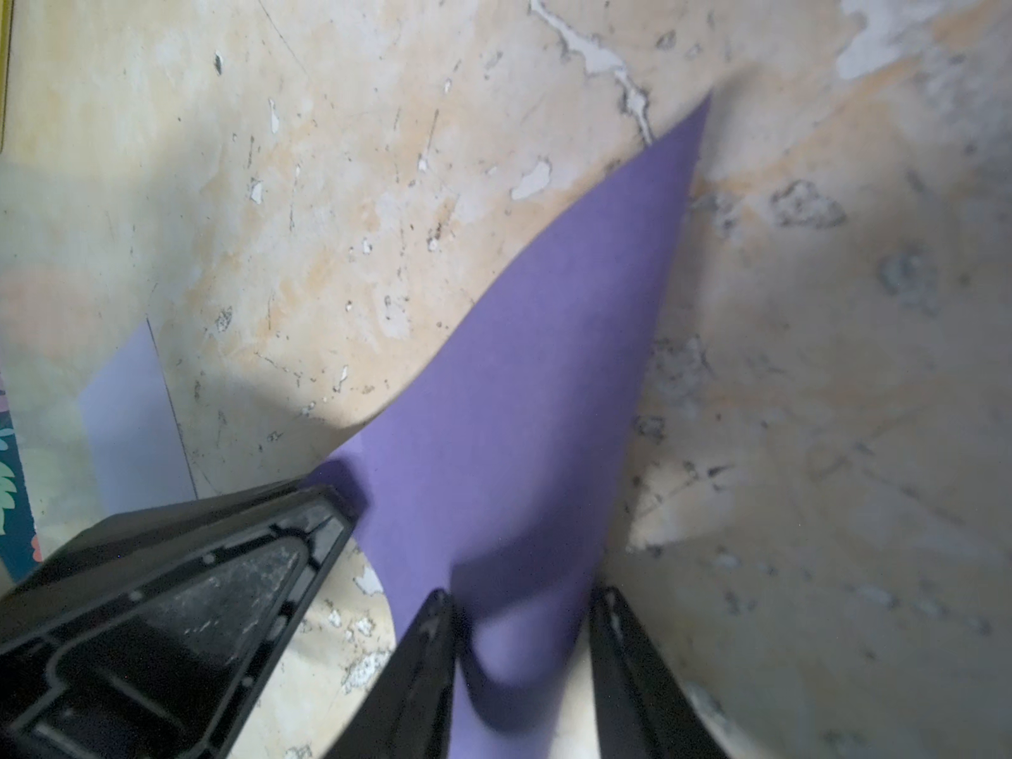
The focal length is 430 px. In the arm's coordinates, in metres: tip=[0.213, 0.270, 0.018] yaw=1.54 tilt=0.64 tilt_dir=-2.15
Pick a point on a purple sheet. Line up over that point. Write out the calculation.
Purple sheet: at (477, 478)
Spot straight below the gripper: (522, 602)
Offset right in the image ≈ -0.013 m
Offset up in the image ≈ 0.026 m
Image right, in the arm's axes = (cos(yaw), sin(yaw)) = (cos(1.54), sin(1.54)) = (0.031, 1.000)
Image up, in the arm's axes = (-sin(yaw), cos(yaw)) = (-1.000, 0.031)
Move = offset right × image right + offset up × image up = -0.013 × (0.031, 1.000) + 0.026 × (-1.000, 0.031) = (-0.026, -0.012) m
Goal = tip + move = (0.213, 0.270) + (-0.026, -0.012) = (0.187, 0.258) m
Distance to move = √((-0.026)² + (-0.012)²) = 0.029 m
Lined up before moving (within 0.02 m)? 0.029 ≥ 0.02, so no
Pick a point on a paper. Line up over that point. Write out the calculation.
Paper: at (140, 462)
Spot straight below the gripper: (522, 602)
Offset right in the image ≈ -0.258 m
Offset up in the image ≈ -0.021 m (measured parallel to the ground, though from here the point appears above the landing spot)
Image right, in the arm's axes = (cos(yaw), sin(yaw)) = (cos(1.54), sin(1.54)) = (0.031, 1.000)
Image up, in the arm's axes = (-sin(yaw), cos(yaw)) = (-1.000, 0.031)
Move = offset right × image right + offset up × image up = -0.258 × (0.031, 1.000) + (-0.021) × (-1.000, 0.031) = (0.013, -0.259) m
Goal = tip + move = (0.213, 0.270) + (0.013, -0.259) = (0.226, 0.011) m
Distance to move = √(0.013² + (-0.259)²) = 0.259 m
Lined up before moving (within 0.02 m)? 0.259 ≥ 0.02, so no
